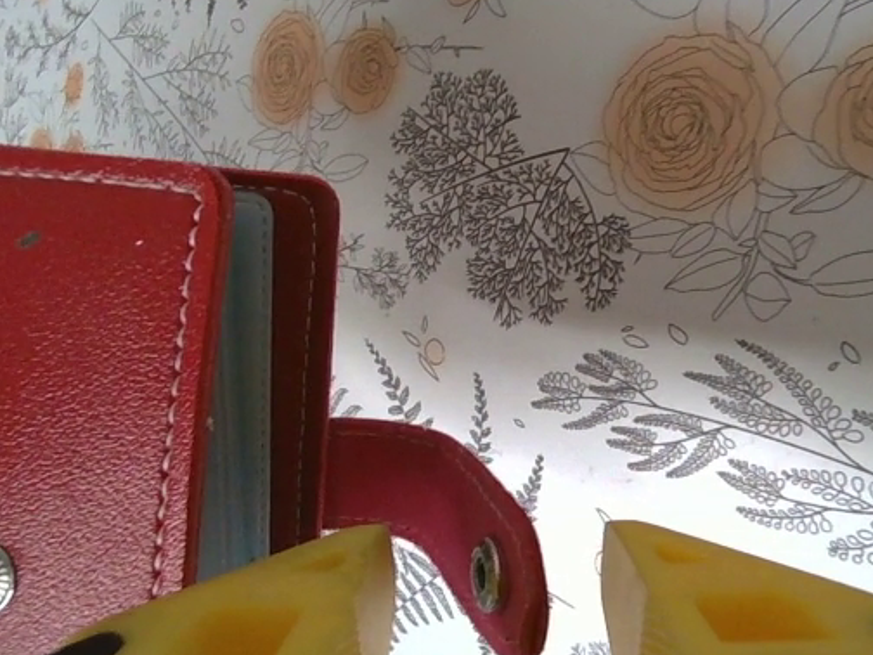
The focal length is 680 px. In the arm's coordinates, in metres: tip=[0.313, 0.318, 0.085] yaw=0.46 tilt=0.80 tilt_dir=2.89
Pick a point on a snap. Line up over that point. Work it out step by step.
Snap: pixel (485, 576)
Going straight down, the gripper lands at: (498, 553)
Gap right in the picture ~ -0.003 m
Gap up in the picture ~ -0.004 m
Picture right, in the arm's axes = (cos(yaw), sin(yaw)) = (cos(0.46), sin(0.46)) = (0.896, 0.444)
Picture up, in the arm's axes = (-sin(yaw), cos(yaw)) = (-0.444, 0.896)
Move = gap right * picture right + gap up * picture up = -0.003 * (0.896, 0.444) + (-0.004) * (-0.444, 0.896) = (-0.001, -0.005) m
Target = tip + move = (0.313, 0.318) + (-0.001, -0.005) = (0.312, 0.313) m
Length of the move = sqrt((-0.001)**2 + (-0.005)**2) = 0.005 m
Already lined up (within 0.02 m)? 0.005 < 0.02, so yes
